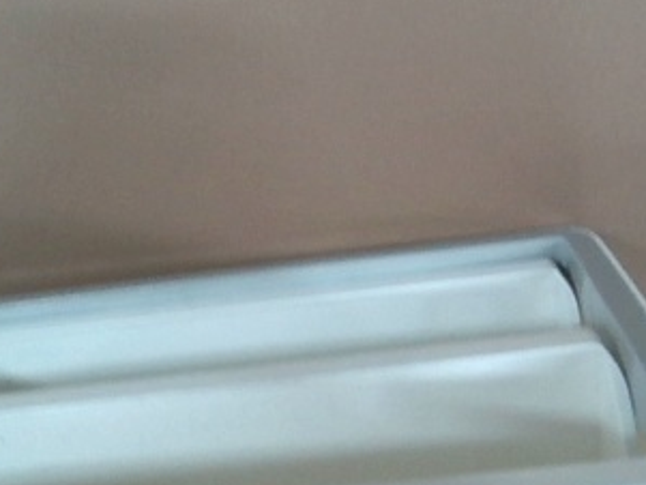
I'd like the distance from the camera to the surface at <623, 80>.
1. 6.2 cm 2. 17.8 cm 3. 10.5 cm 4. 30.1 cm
4
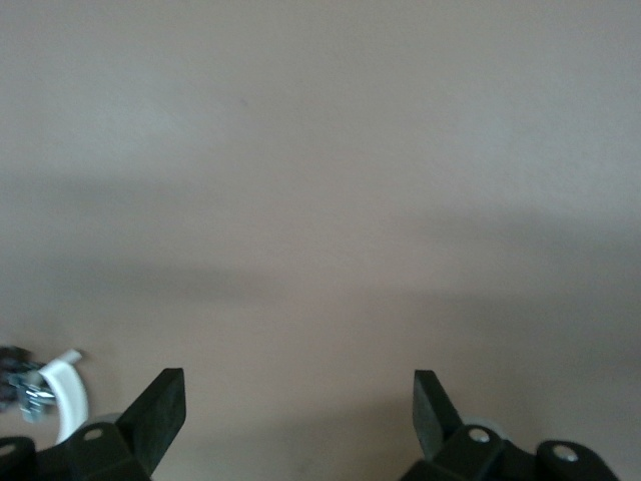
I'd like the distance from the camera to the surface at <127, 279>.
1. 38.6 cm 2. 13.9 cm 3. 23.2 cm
1
